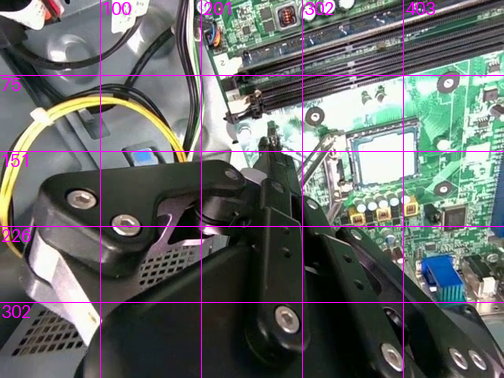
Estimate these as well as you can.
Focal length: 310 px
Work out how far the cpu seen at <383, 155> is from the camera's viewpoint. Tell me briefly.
Estimated at 193 millimeters.
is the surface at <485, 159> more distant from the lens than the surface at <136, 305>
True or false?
True
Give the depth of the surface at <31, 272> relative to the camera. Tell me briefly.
Its depth is about 79 millimeters.
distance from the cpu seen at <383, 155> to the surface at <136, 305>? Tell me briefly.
That's roughly 175 millimeters.
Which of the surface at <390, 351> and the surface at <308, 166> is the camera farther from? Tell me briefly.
The surface at <308, 166> is further away.
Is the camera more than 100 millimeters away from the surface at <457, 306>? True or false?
True
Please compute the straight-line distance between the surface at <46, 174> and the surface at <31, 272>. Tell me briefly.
approx 124 millimeters
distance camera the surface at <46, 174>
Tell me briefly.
Close to 181 millimeters.
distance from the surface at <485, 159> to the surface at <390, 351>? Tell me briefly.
~185 millimeters
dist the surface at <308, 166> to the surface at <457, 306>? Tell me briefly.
Straight line: 133 millimeters.
